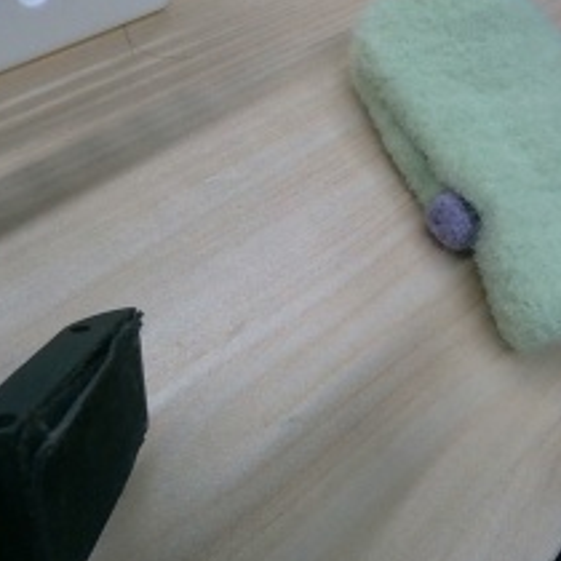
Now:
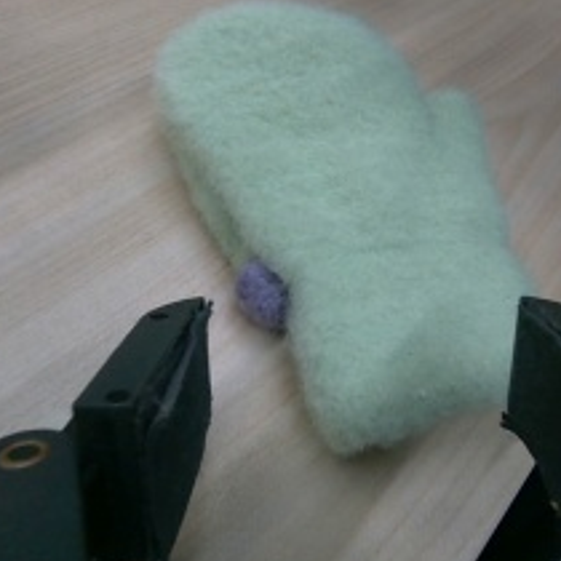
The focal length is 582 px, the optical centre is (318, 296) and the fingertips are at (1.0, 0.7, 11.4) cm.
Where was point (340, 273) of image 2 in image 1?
[525, 205]
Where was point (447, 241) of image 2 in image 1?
out of view
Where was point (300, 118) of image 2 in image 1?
[481, 78]
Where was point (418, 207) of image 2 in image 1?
out of view
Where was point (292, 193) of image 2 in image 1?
[480, 138]
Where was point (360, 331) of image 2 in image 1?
[544, 251]
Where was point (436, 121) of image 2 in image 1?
out of view
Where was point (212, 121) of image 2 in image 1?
[410, 75]
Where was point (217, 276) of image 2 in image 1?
[404, 207]
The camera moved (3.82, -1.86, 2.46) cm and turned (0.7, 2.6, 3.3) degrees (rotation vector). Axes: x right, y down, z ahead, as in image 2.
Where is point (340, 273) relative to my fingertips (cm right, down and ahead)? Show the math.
In image 1: (525, 205)
Lens distortion: small
With the camera's turn undone = (525, 205) rotated by (-0.7, -2.6, -3.3) degrees = (490, 203)
Shift in x = 490 − 340 = 150 px
Pixels from centre = 490 − 318 = 172 px
Depth = (focal length × move right − pixels from centre × move ahead) ÷ shift = (582 × 3.82 − 172 × 2.46) ÷ 150 = (2223.24 − 423.12) ÷ 150 = 1800.12 ÷ 150 = 12.0 cm
Right of the camera = (x − centre x) × depth ÷ focal length = (340 − 318) × 12.0 ÷ 582 = 0.5 cm
Down from the camera = (y − centre y) × depth ÷ focal length = (273 − 296) × 12.0 ÷ 582 = -0.5 cm
Offset = (right, down, depth) − fingertips = (0.5, -0.5, 12.0) − (1.0, 0.7, 11.4) = (-0.5, -1.2, 0.6) cm
If I closed now, would that point be between the fingertips? maybe
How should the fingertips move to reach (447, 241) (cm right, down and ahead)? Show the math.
In image 1: out of view, so can't triangulate
Depth by eye ≈ 13.2 cm
Right of the camera = (x − centre x) × depth ÷ focal length = (447 − 318) × 13.2 ÷ 582 = 2.9 cm
Down from the camera = (y − centre y) × depth ÷ focal length = (241 − 296) × 13.2 ÷ 582 = -1.2 cm
Offset = (right, down, depth) − fingertips = (2.9, -1.2, 13.2) − (1.0, 0.7, 11.4) = (1.9, -1.9, 1.8) cm
If I closed now, would that point be between the fingertips? no
